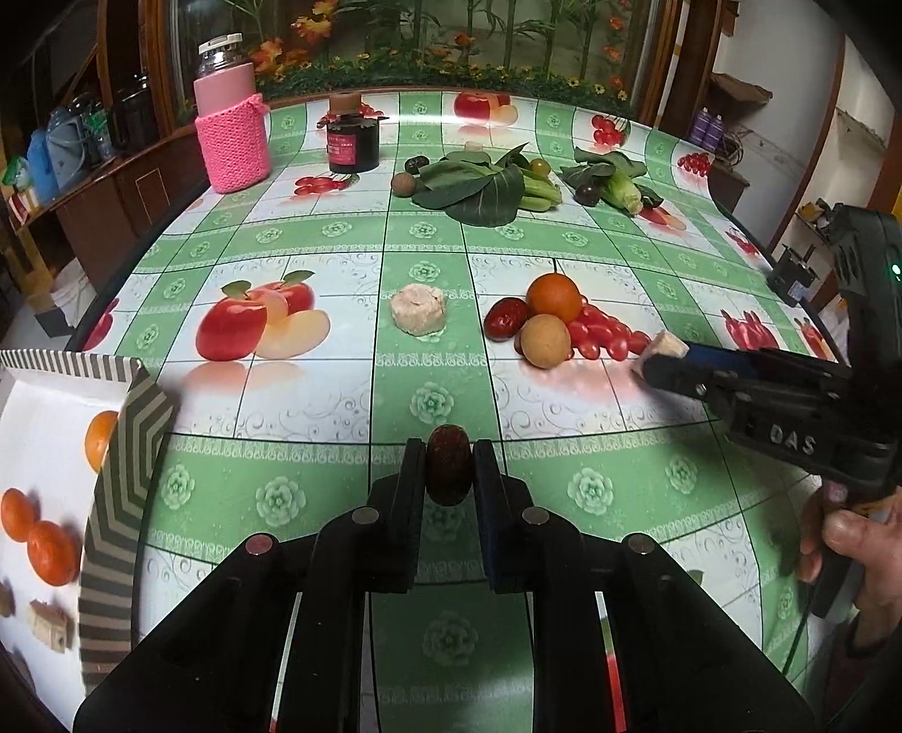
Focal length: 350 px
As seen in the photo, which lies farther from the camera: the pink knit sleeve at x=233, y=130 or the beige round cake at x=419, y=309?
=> The pink knit sleeve is farther.
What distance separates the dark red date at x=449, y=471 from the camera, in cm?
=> Roughly 11.1cm from the viewpoint.
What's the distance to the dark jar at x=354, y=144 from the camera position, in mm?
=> Close to 292mm.
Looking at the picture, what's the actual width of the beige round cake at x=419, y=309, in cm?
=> Maybe 2.8cm.
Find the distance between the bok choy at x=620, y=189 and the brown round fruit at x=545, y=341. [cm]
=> approx 26.6cm
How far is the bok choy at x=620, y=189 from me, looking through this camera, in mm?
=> 302mm from the camera.
